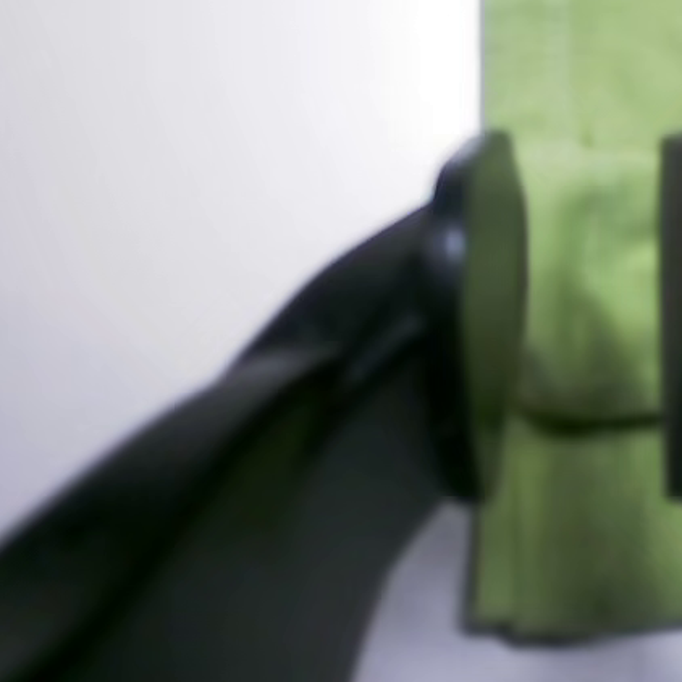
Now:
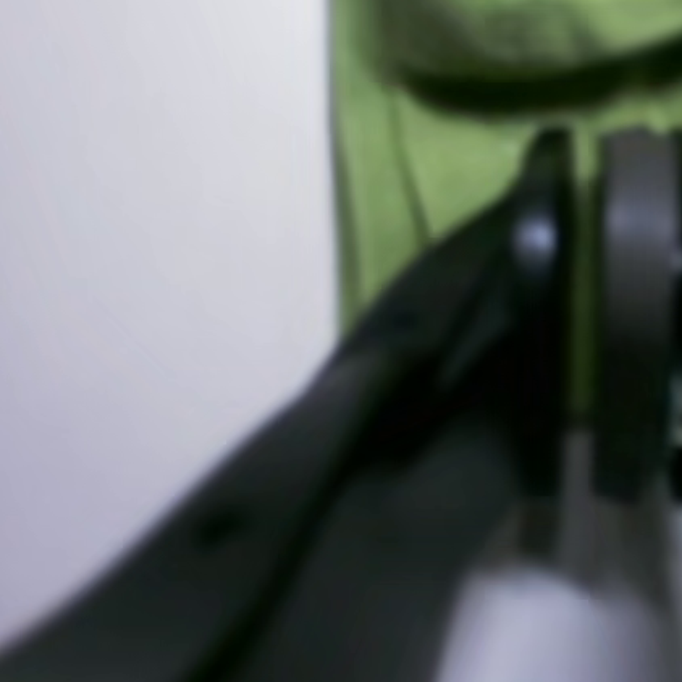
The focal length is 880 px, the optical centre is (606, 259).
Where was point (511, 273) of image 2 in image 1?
on the gripper
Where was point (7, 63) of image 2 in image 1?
out of view
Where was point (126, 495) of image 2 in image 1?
out of view
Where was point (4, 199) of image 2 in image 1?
out of view
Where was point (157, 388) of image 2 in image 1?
out of view
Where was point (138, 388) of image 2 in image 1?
out of view
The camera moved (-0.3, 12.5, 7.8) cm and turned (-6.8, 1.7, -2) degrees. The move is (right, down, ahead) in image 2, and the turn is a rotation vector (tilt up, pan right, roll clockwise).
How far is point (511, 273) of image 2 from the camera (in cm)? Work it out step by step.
Match in image 1: it moves with the camera, so can't triangulate
Depth by eye ≈ 9.5 cm
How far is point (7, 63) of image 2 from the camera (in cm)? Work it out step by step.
Match in image 1: out of view, so can't triangulate
Depth by eye ≈ 10.1 cm
